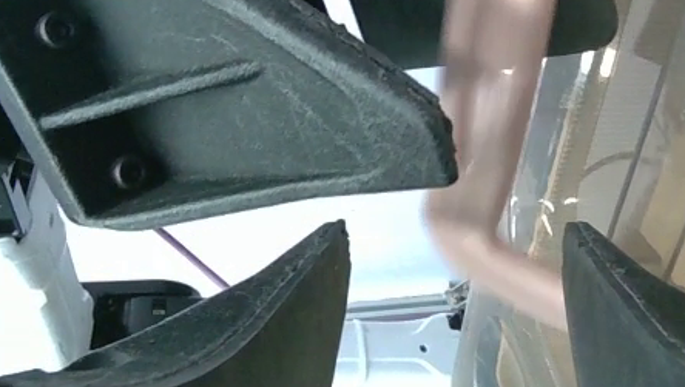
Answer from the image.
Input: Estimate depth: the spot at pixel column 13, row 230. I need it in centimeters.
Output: About 28.4 centimeters.
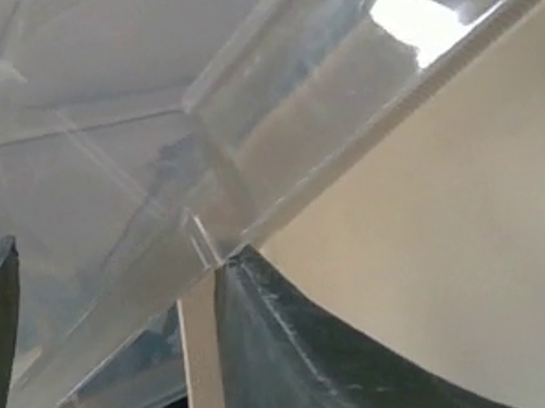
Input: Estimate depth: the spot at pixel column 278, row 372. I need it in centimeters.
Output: About 8.6 centimeters.
